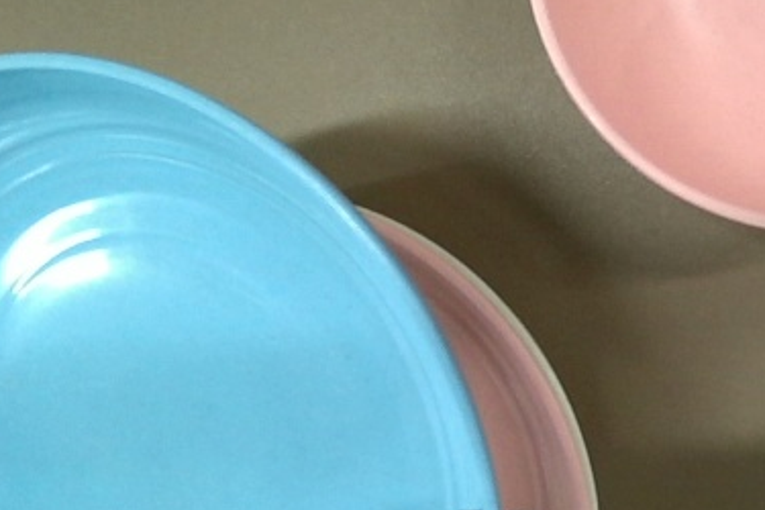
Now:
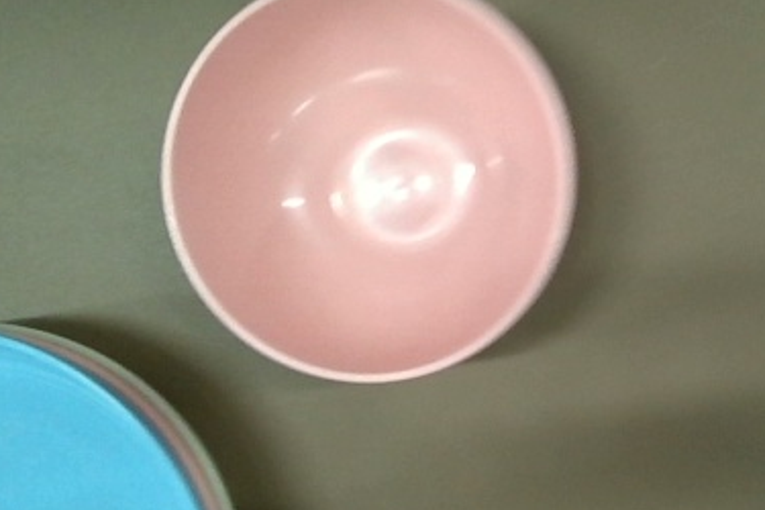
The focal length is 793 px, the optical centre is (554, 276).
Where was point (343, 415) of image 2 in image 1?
[731, 302]
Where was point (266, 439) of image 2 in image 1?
[622, 336]
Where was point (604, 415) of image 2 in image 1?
out of view
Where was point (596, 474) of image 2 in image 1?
out of view
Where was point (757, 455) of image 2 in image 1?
out of view
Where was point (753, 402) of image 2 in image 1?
out of view
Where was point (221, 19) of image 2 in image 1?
out of view
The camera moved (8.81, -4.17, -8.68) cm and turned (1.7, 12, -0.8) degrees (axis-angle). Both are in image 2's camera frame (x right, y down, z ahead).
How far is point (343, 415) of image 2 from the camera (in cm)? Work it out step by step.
Match in image 1: (731, 302)
Lens distortion: small
Corrected for the turn = (731, 302) rotated by (-1.7, -12, 0.8) degrees = (562, 326)
Shift in x = 562 - 343 = 219 px
Pixels from centre = 562 - 554 = 8 px
Depth = (focal length * move right - pixels from centre * move ahead) / shift = (793 * 8.81 - 8 * (-8.68)) / 219 = (6986.33 - (-69.44)) / 219 = 7055.77 / 219 = 32.2 cm
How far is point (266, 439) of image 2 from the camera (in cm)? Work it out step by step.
Match in image 1: (622, 336)
Lens distortion: small
Corrected for the turn = (622, 336) rotated by (-1.7, -12, 0.8) degrees = (454, 360)
Shift in x = 454 - 266 = 188 px
Pixels from centre = 454 - 554 = -100 px
Depth = (focal length * move right - pixels from centre * move ahead) / shift = (793 * 8.81 - (-100) * (-8.68)) / 188 = (6986.33 - 868) / 188 = 6118.33 / 188 = 32.5 cm
